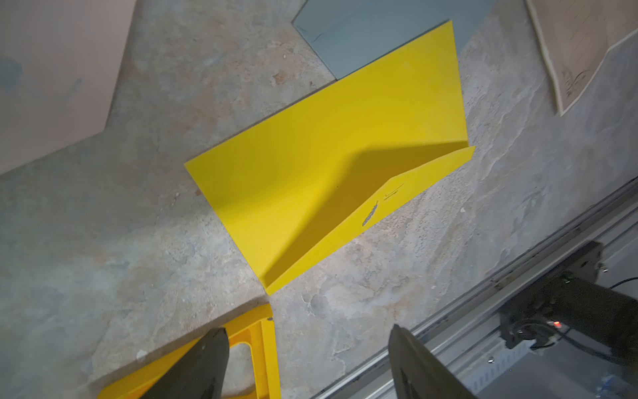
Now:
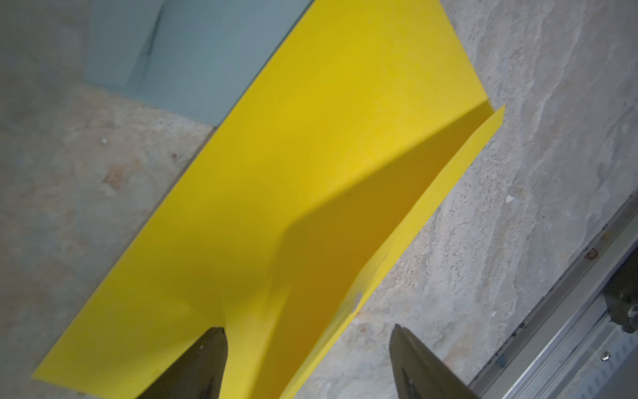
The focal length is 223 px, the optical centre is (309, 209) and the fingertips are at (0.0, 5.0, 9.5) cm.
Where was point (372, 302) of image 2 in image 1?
[370, 232]
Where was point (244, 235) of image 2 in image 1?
[324, 146]
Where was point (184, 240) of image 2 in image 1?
[295, 131]
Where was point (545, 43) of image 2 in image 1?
[502, 127]
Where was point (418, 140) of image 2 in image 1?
[427, 143]
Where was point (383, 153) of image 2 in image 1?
[407, 140]
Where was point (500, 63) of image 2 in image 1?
[478, 125]
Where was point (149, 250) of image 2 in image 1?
[276, 126]
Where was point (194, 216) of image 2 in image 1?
[306, 120]
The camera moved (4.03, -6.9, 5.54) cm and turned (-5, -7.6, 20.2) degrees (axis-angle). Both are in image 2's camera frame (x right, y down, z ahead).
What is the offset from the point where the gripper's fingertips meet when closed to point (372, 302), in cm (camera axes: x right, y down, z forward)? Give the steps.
In image 1: (370, 232)
Lens distortion: small
With the camera's turn undone = (370, 232) rotated by (5, 7.6, -20.2) degrees = (404, 185)
Parallax in y = 185 − 302 = -117 px
Pixels from centre = 185 − 209 = -24 px
Depth = (focal length × move down − pixels from centre × move ahead) ÷ parallax = (223 × (-6.9) − (-24) × 5.54) ÷ (-117) = (-1538.7 − (-132.96)) ÷ (-117) = -1405.74 ÷ (-117) = 12.0 cm
Right of the camera ≈ 3.4 cm
Down from the camera ≈ 4.7 cm
Offset = (right, down, depth) − fingertips = (3.4, 4.7, 12.0) − (0.0, 5.0, 9.5) = (3.4, -0.3, 2.5) cm
If I closed now, would that point be between the fingertips? no
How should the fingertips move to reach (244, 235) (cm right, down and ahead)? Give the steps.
In image 1: (324, 146)
Lens distortion: small
With the camera's turn undone = (324, 146) rotated by (5, 7.6, -20.2) degrees = (327, 117)
Parallax in y = 117 − 235 = -118 px
Pixels from centre = 117 − 209 = -92 px
Depth = (focal length × move down − pixels from centre × move ahead) ÷ parallax = (223 × (-6.9) − (-92) × 5.54) ÷ (-118) = (-1538.7 − (-509.68)) ÷ (-118) = -1029.02 ÷ (-118) = 8.7 cm
Right of the camera = (x − centre x) × depth ÷ focal length = (244 − 309) × 8.7 ÷ 223 = -2.5 cm
Down from the camera = (y − centre y) × depth ÷ focal length = (235 − 209) × 8.7 ÷ 223 = 1.0 cm
Offset = (right, down, depth) − fingertips = (-2.5, 1.0, 8.7) − (0.0, 5.0, 9.5) = (-2.5, -4.0, -0.8) cm
If I closed now, would that point be between the fingertips? no
